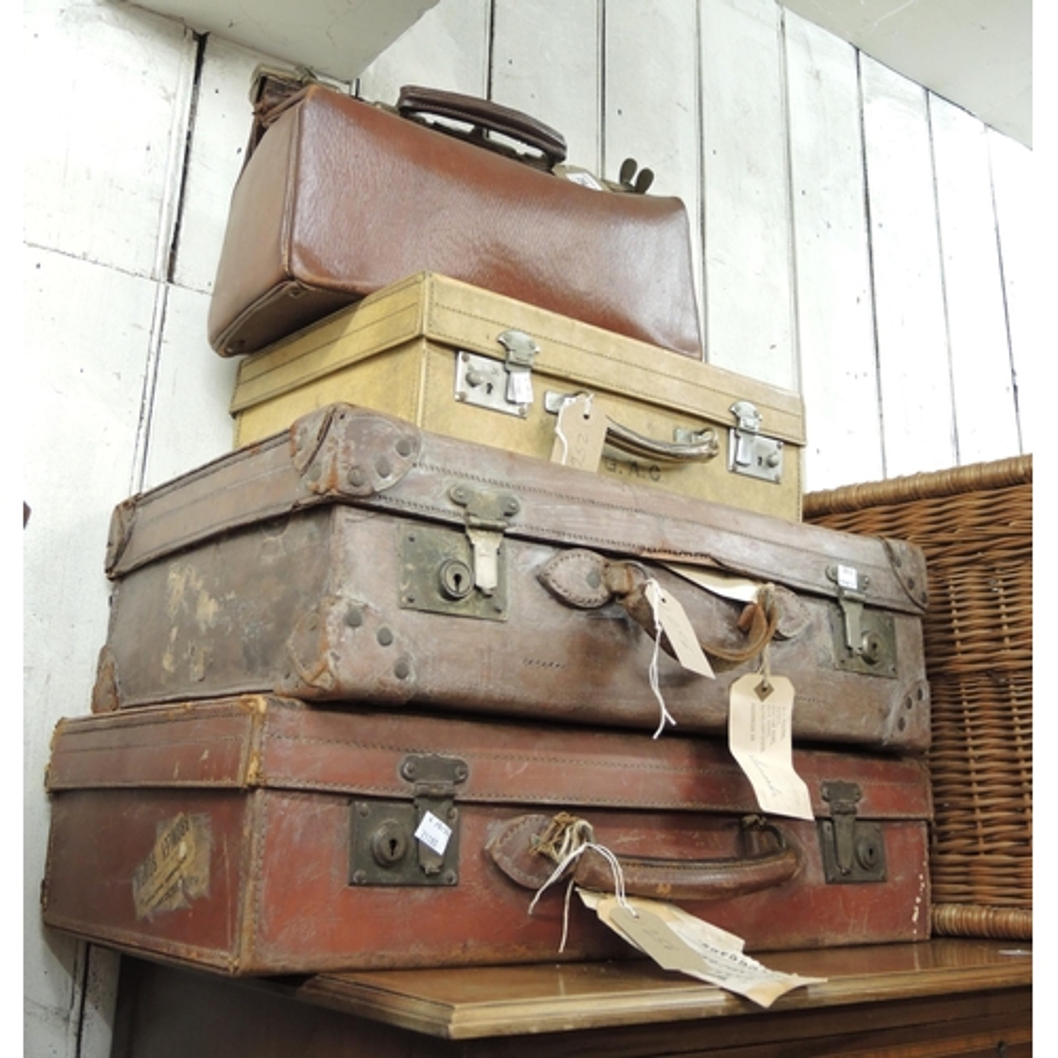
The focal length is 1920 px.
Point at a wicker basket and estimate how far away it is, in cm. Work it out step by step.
Pixel: (970, 676)
Opposite edges: (944, 472), (999, 934)
Size in pixels = √((999 - 944)² + (934 - 472)²) = 465 px
True size ≈ 40.2 cm
Distance from the camera = focal length × true size / size in pixels = 1920 × 40.2 / 465 = 166.0 cm
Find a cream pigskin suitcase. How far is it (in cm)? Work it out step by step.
Pixel: (527, 392)
Opposite edges: (244, 358), (803, 443)
Size in pixels = √((803 - 244)² + (443 - 358)²) = 565 px
True size ≈ 46.3 cm
Distance from the camera = focal length × true size / size in pixels = 1920 × 46.3 / 565 = 157.3 cm
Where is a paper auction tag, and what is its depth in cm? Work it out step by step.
Pixel: (695, 949)
Opposite edges: (582, 894), (819, 982)
Size in pixels = √((819 - 582)² + (982 - 894)²) = 253 px
True size ≈ 17.1 cm
Distance from the camera = focal length × true size / size in pixels = 1920 × 17.1 / 253 = 129.8 cm
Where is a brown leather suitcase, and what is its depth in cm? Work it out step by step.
Pixel: (386, 894)
Opposite edges: (56, 830), (925, 849)
Size in pixels = √((925 - 56)² + (849 - 830)²) = 869 px
True size ≈ 61.3 cm
Distance from the camera = focal length × true size / size in pixels = 1920 × 61.3 / 869 = 135.4 cm
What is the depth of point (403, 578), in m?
1.334
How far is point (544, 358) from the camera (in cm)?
155.4
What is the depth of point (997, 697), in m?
1.658
